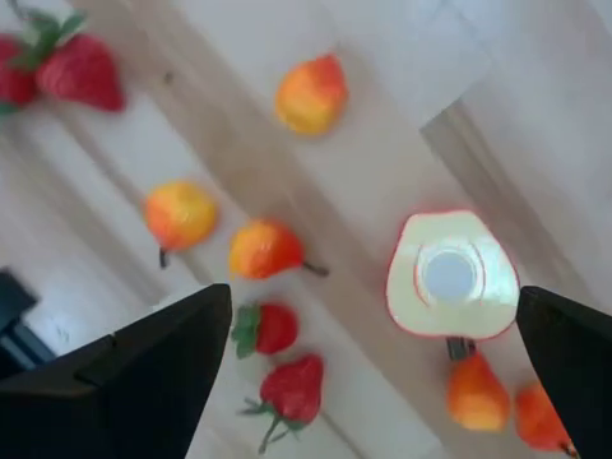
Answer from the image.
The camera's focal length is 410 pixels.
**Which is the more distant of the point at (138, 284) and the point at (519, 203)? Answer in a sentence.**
Of the point at (138, 284) and the point at (519, 203), the more remote from the camera is the point at (138, 284).

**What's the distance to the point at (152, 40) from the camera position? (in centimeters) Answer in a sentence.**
The scene depth at the point at (152, 40) is 19.6 cm.

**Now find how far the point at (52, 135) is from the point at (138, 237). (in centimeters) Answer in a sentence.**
The distance separating the point at (138, 237) and the point at (52, 135) is roughly 6.4 cm.

